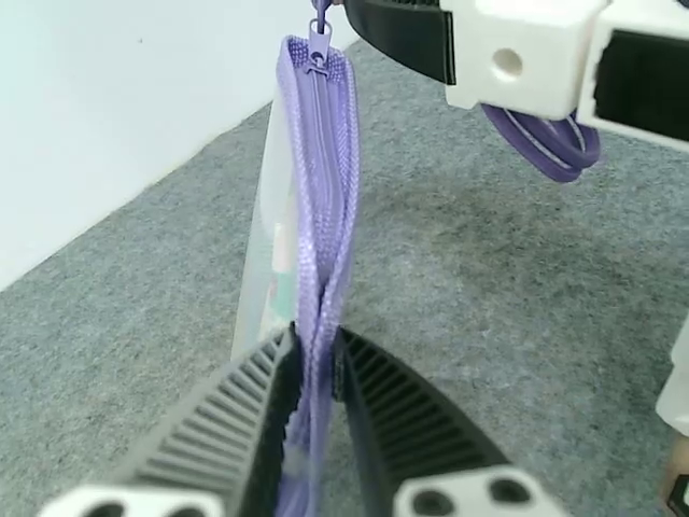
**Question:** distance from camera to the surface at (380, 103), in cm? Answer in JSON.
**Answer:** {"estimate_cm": 54.1}

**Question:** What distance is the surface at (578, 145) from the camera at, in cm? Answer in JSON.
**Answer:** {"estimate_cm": 16.8}

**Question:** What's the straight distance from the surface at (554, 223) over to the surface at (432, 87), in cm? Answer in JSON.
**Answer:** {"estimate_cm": 25.3}

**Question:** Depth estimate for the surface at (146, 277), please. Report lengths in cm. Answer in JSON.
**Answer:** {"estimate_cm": 41.8}

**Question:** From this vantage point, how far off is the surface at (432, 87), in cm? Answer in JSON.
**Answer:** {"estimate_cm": 53.9}

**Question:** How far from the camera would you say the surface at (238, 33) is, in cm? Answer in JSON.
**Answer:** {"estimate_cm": 56.0}

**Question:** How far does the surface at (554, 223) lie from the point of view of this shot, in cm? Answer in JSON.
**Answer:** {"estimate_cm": 35.4}

